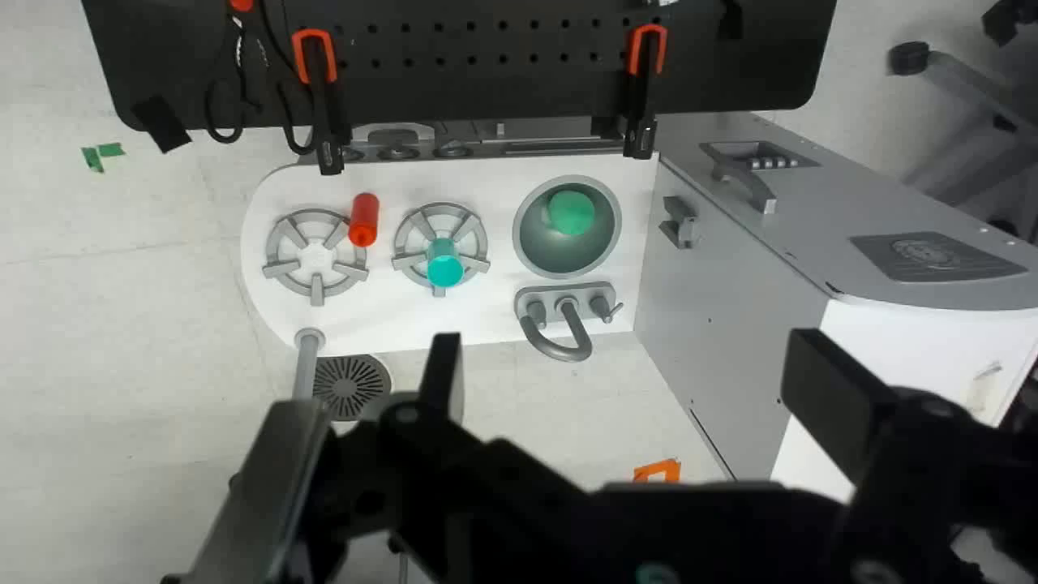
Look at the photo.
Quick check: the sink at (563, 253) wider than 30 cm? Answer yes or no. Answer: no
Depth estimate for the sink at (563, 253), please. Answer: 91.4 cm
